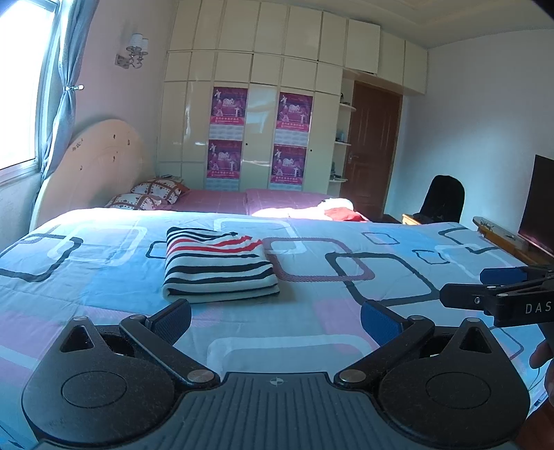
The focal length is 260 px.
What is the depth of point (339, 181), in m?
3.542
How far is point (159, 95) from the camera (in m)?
2.430
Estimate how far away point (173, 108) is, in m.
2.591
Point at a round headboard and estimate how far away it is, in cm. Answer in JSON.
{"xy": [103, 164], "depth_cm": 144.9}
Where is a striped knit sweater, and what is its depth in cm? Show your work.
Position in the image: (208, 264)
Edge pixels: (166, 263), (273, 271)
Size in the image = √((273 − 166)² + (271 − 263)²) = 107 px
True size ≈ 23.0 cm
Distance from the camera = focal length × true size ÷ size in the image = 260 × 23.0 ÷ 107 = 55.9 cm
